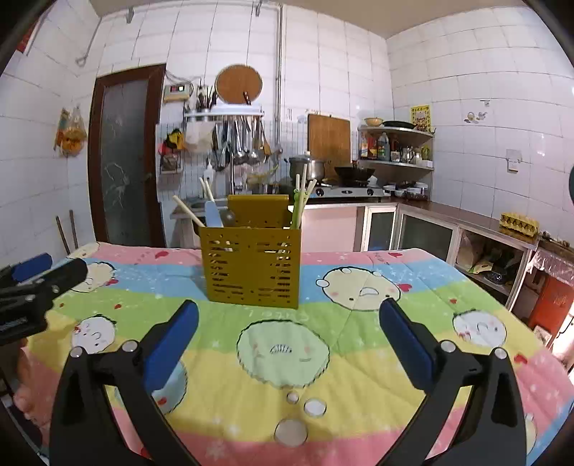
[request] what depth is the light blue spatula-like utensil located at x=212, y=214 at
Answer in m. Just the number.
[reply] 0.34
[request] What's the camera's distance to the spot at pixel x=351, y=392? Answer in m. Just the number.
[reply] 0.18
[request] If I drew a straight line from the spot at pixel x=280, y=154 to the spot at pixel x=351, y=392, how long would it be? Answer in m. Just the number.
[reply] 1.67
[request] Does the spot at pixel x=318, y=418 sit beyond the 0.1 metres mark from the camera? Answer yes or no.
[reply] Yes
